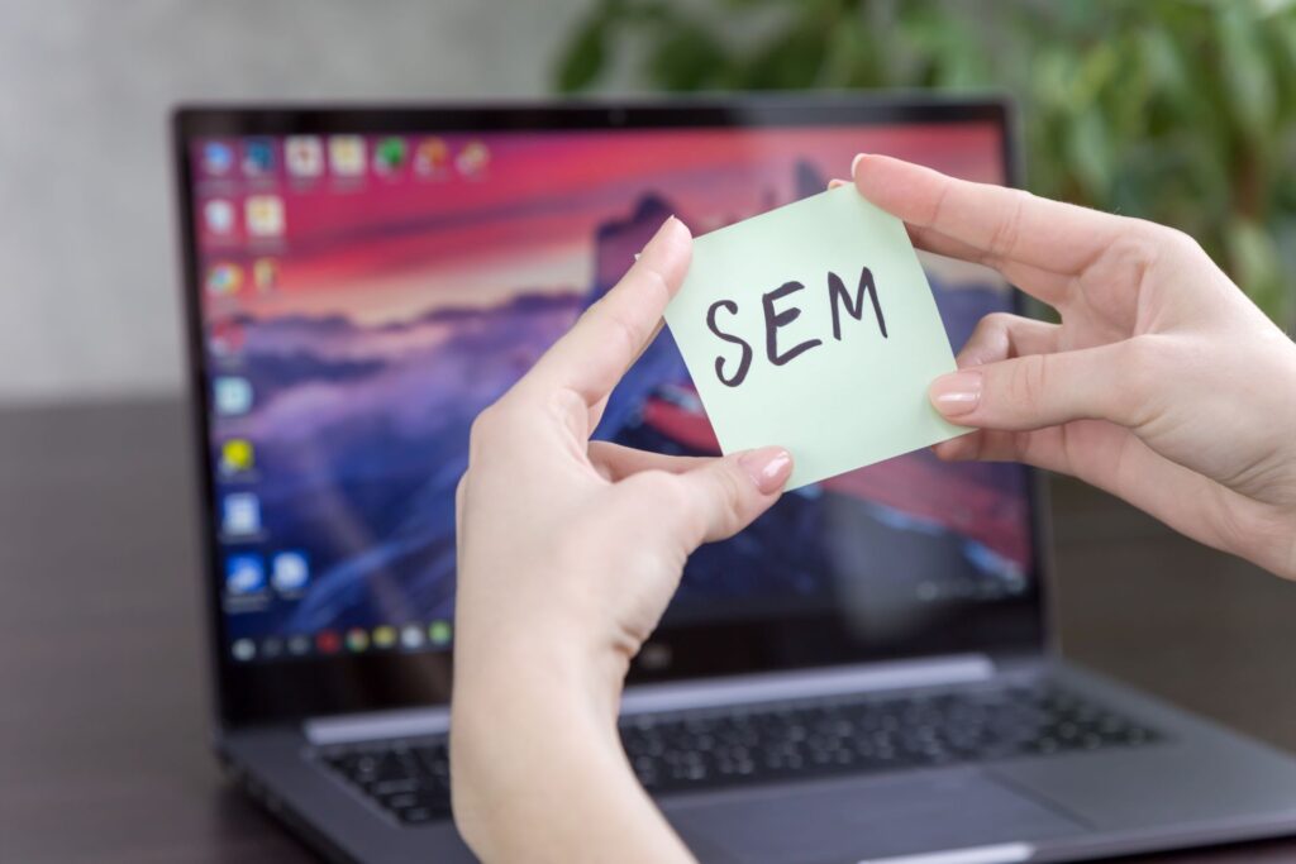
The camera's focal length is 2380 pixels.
Q: What depth does the camera see the laptop keyboard near (786, 744) at?
1: 3.977 m
2: 1.857 m
3: 8.515 m
4: 0.868 m
A: 4
Q: The laptop hinge near (686, 696) to the pale green sticky note near (814, 335), how far?
1: 0.249 m
2: 0.522 m
A: 1
Q: Distance of the pale green sticky note near (814, 335) from the lens?
1: 0.715 m
2: 0.364 m
A: 1
